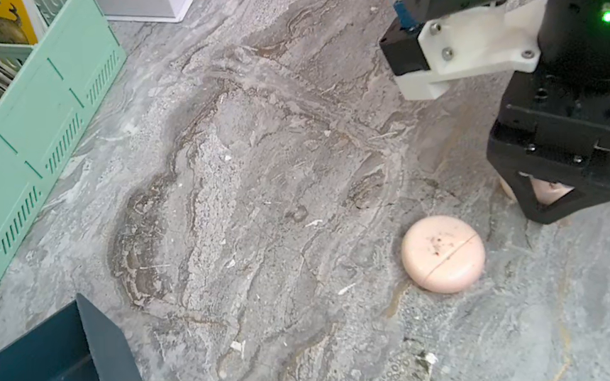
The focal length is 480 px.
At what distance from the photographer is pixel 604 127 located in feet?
0.808

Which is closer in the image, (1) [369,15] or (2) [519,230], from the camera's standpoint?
(2) [519,230]

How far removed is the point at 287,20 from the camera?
0.473m

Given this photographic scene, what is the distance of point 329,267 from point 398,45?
142mm

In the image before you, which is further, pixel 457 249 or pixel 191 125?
pixel 191 125

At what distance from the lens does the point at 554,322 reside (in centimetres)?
30.1

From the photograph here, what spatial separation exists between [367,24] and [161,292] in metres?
0.287

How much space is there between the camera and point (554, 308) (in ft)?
1.001

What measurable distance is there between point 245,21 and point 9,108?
0.776 ft

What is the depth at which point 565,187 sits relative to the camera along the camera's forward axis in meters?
0.300

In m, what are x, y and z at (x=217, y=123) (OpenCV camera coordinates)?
(-0.081, -0.055, 0.418)

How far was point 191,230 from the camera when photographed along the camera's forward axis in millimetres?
366

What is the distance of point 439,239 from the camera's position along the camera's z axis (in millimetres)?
315

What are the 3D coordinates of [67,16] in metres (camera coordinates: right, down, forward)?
(-0.213, -0.144, 0.402)

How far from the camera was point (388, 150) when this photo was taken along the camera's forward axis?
0.377m

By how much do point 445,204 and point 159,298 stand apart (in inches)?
8.42

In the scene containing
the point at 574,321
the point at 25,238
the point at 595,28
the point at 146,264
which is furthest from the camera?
the point at 25,238

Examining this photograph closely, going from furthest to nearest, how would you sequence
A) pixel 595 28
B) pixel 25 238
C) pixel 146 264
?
pixel 25 238 → pixel 146 264 → pixel 595 28

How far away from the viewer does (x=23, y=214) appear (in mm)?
380

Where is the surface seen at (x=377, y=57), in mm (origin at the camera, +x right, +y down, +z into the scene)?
(58, -106, 427)

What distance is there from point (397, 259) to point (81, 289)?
0.239 meters

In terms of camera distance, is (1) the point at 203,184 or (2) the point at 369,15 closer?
(1) the point at 203,184

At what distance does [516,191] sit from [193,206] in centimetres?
22.8
